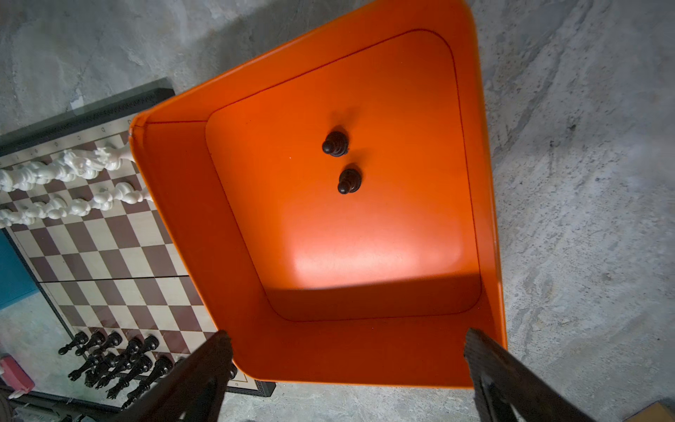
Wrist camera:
> I'm aiming for the square brown-and-cream chessboard @ 104,262: left or right from here?
[a] left [b] right
a
> Range to the orange tray @ 352,283?
[a] 19.6 centimetres [b] 68.4 centimetres [c] 127.6 centimetres [d] 36.6 centimetres
a
> For the next grasp on the black pawn @ 81,339, shift left or shift right?
[a] left [b] right
a
